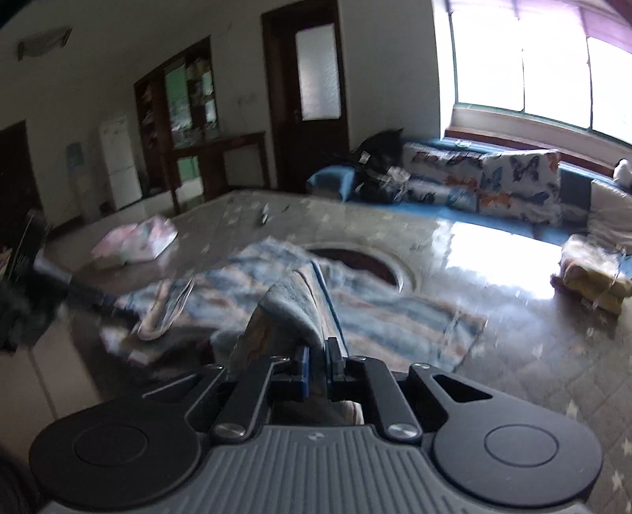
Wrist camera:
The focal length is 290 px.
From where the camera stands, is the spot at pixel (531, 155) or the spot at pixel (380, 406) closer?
the spot at pixel (380, 406)
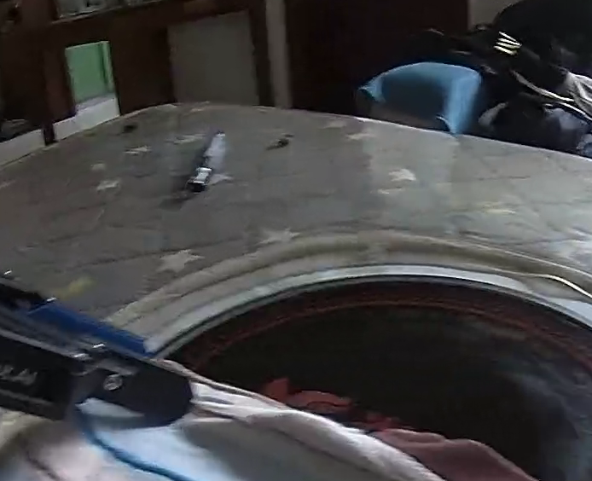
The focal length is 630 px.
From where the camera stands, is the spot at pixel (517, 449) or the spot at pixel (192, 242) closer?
the spot at pixel (517, 449)
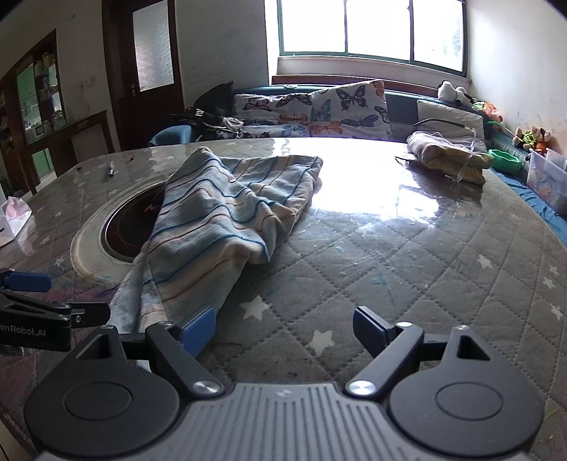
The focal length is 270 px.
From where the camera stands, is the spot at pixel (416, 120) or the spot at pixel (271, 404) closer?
the spot at pixel (271, 404)
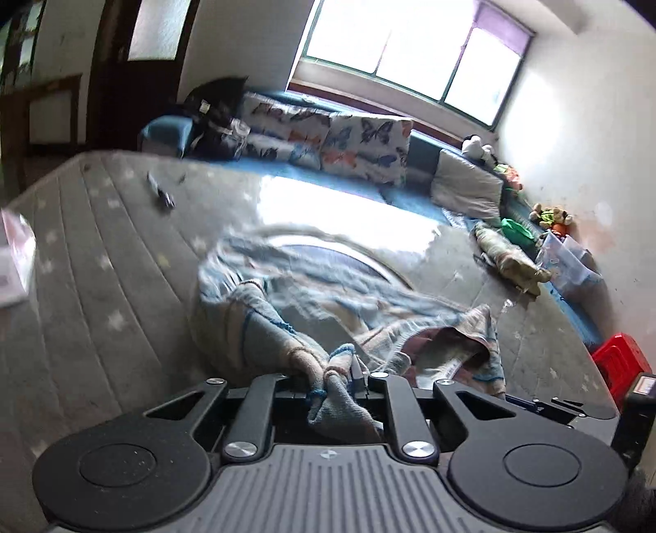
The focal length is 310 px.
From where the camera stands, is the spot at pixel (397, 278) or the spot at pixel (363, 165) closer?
the spot at pixel (397, 278)
